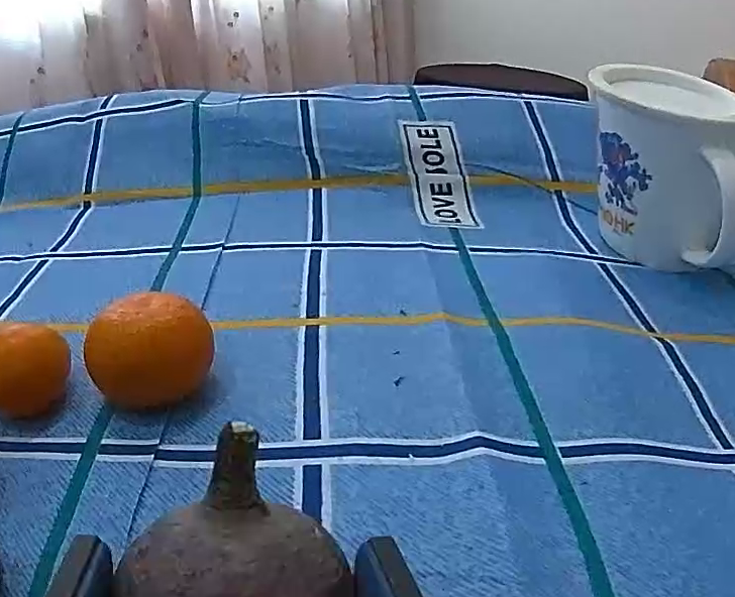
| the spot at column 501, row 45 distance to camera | 234.3 centimeters |
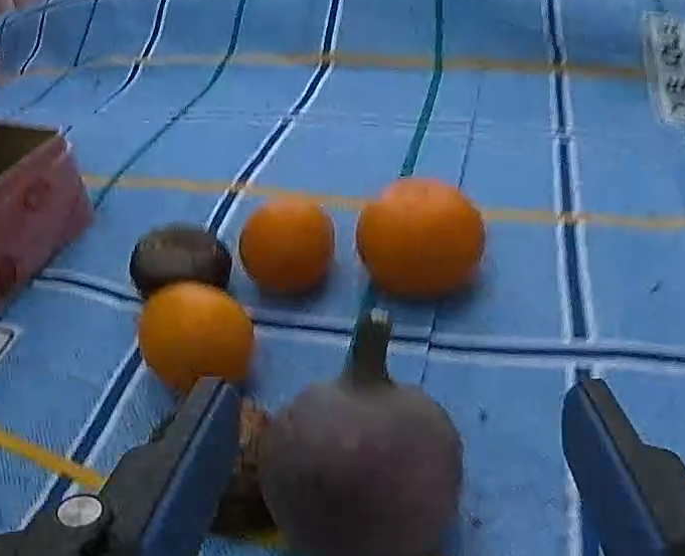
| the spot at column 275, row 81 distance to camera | 39.3 centimeters |
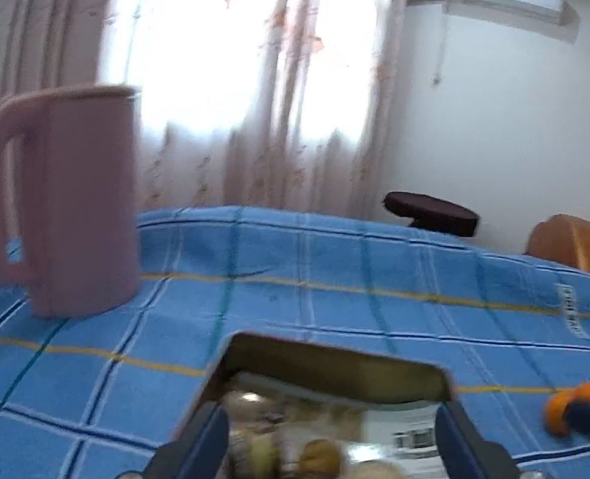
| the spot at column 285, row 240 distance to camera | 43.3 centimeters |
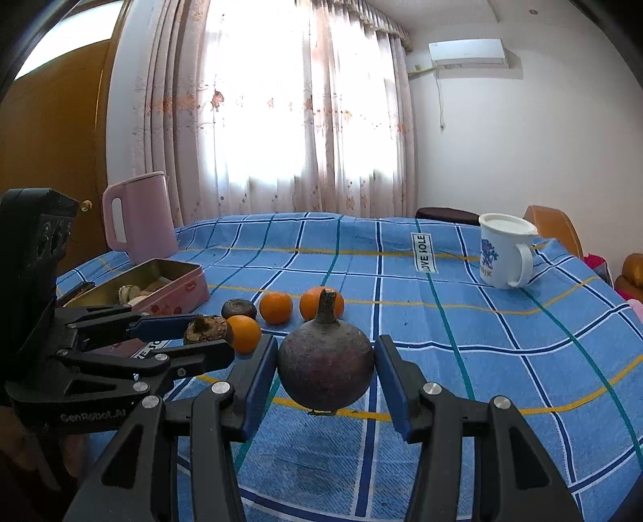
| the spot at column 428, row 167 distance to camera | 224.1 centimeters |
